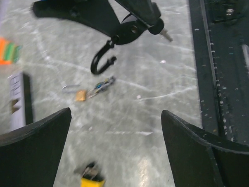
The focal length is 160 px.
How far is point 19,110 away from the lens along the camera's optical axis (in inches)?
16.92

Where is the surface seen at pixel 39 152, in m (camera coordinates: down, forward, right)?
(0.035, 0.094, -0.050)

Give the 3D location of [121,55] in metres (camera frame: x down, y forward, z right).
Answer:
(-0.103, 0.441, -0.008)

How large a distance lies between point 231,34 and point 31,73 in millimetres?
571

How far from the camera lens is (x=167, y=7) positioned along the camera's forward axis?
44.8cm

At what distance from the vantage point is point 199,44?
0.391 metres

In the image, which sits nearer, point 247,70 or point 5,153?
point 5,153

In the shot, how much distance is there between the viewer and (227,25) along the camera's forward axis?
0.383m

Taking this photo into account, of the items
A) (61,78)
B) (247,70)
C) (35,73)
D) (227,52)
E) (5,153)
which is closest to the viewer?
(5,153)

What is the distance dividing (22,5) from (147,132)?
2.303ft

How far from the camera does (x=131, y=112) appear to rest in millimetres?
385

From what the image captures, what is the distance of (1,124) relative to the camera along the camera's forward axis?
0.482m

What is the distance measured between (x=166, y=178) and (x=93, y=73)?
0.258 meters

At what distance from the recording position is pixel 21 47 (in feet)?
1.866

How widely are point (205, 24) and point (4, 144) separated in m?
0.464

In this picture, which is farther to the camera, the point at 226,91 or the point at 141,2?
the point at 226,91

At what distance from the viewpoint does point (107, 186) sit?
349 mm
